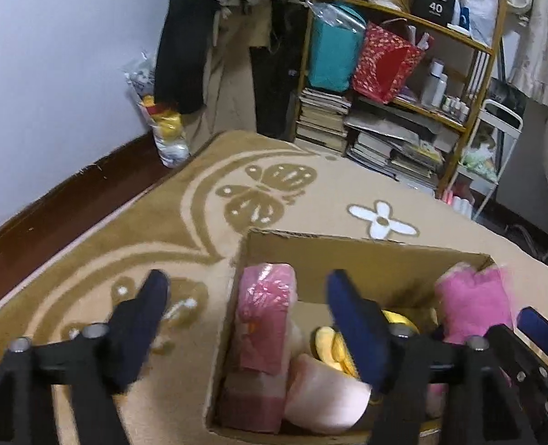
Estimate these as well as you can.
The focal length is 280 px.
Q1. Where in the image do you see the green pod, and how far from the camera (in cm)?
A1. Green pod not found

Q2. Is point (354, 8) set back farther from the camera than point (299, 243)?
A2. Yes

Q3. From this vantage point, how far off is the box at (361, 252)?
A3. 22.2 cm

